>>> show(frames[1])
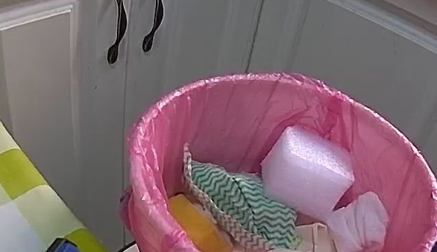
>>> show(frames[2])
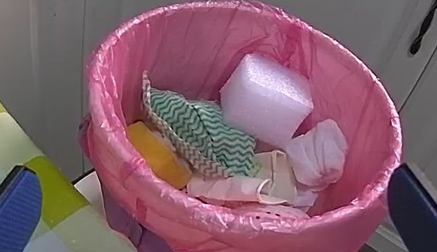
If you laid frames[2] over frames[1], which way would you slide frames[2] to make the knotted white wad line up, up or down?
down
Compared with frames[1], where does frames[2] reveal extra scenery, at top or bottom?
bottom
